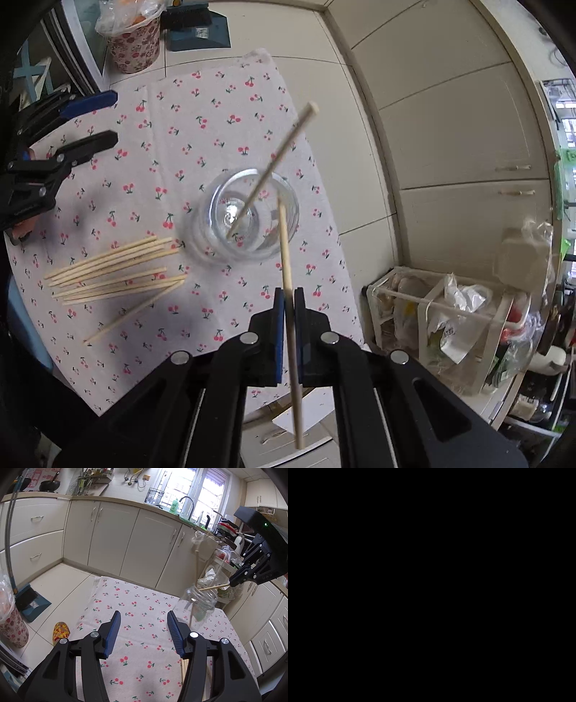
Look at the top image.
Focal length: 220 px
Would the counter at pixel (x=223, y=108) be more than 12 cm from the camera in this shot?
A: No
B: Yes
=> B
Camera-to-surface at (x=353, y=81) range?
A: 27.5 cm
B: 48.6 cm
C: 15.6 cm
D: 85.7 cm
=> D
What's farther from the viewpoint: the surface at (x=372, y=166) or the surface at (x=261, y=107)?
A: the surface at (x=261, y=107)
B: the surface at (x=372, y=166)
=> B
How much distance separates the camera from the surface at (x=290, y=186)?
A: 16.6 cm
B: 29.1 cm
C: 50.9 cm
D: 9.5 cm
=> B
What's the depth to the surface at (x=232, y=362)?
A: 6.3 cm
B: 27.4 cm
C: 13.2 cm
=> A
